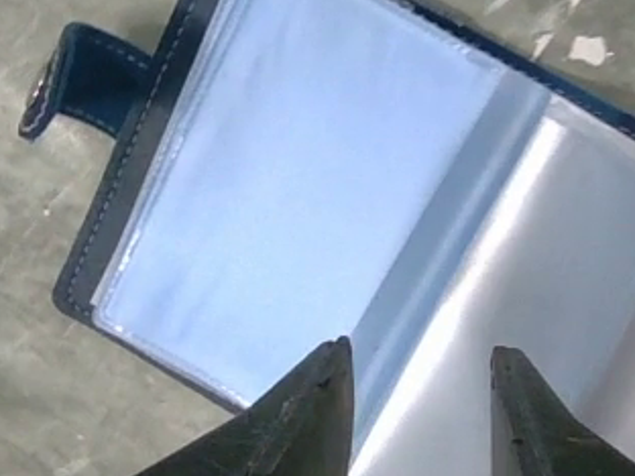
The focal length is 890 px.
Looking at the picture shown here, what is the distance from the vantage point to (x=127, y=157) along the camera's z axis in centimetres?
21.1

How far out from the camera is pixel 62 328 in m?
0.229

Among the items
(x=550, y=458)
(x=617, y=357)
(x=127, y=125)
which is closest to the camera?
(x=550, y=458)

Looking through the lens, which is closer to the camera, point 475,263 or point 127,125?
point 475,263

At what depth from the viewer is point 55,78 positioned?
0.681ft

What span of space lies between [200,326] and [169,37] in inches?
2.57

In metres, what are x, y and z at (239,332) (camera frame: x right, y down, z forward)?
(-0.017, 0.022, 0.207)

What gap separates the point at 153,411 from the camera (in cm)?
22.4

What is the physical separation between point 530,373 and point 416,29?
0.296 feet

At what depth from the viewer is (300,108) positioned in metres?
0.195

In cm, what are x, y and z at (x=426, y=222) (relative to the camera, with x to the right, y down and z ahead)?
(2.4, -0.3, 19.1)

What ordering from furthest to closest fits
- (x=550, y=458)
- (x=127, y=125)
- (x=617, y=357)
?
(x=127, y=125) > (x=617, y=357) > (x=550, y=458)

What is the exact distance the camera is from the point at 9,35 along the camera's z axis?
8.68 inches

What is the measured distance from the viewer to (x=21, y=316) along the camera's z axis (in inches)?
9.13

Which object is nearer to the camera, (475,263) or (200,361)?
(475,263)

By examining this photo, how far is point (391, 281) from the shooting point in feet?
0.640

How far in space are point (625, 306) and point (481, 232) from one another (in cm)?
3.5

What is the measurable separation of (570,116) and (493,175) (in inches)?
0.80

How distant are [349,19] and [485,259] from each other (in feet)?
0.193

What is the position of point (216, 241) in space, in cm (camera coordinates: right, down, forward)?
(-2.2, 0.1, 20.6)

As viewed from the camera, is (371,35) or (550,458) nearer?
(550,458)

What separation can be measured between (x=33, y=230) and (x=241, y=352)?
2.41 inches

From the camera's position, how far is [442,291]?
192mm
